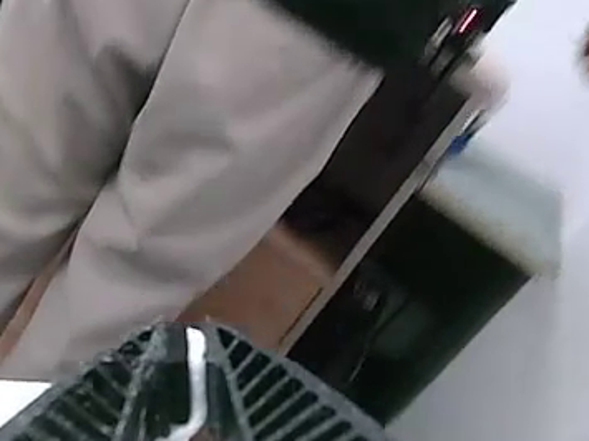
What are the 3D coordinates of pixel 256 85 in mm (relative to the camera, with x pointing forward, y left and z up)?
(550, 28, 99)

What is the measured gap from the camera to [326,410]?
10.6 cm

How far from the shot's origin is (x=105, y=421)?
102mm

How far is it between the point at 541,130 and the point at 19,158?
4.247ft

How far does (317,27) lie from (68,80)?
8.28 inches

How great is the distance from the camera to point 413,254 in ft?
4.391

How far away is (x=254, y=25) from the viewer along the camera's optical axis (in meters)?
0.526

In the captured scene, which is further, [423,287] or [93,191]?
[423,287]

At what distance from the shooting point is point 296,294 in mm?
1031

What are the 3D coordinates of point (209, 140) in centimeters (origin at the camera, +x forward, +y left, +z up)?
(57.8, 6.5, 6.2)

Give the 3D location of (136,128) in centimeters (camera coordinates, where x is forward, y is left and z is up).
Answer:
(61.5, 13.0, 7.6)

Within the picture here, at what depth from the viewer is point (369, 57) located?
55.5 centimetres

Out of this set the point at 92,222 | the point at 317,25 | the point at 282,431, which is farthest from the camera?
the point at 92,222

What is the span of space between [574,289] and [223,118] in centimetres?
113.8

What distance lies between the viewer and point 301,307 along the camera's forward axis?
104.1 centimetres

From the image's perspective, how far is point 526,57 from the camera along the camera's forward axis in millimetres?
1642

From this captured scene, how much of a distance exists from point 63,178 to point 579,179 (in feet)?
4.302

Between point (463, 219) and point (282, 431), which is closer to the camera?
point (282, 431)

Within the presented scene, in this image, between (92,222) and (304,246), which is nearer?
(92,222)

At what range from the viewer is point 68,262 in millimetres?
700

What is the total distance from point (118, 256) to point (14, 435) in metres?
0.574

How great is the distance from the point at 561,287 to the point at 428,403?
36.5 centimetres

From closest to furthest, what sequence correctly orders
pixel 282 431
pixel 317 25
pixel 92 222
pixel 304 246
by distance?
pixel 282 431 → pixel 317 25 → pixel 92 222 → pixel 304 246
